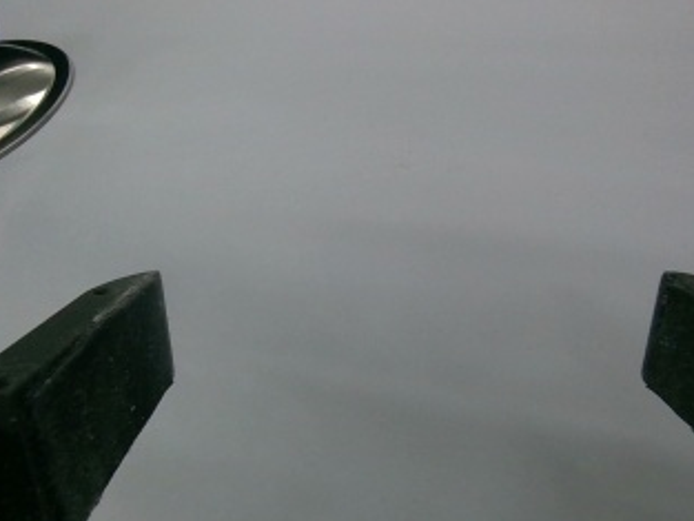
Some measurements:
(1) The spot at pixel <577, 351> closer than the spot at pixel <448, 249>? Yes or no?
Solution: Yes.
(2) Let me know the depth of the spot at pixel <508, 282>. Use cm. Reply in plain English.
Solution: Roughly 14.5cm from the viewpoint.
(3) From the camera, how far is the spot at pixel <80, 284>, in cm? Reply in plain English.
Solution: The camera is 17.1cm from the spot at pixel <80, 284>.
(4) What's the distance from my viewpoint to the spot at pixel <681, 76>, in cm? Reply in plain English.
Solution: 19.2cm or so.
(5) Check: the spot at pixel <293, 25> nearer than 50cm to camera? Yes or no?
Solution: Yes.
